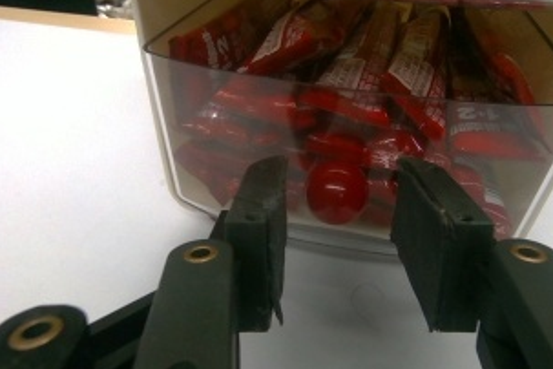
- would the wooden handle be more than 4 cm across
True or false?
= can't see any wooden handle
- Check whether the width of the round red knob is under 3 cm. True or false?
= true
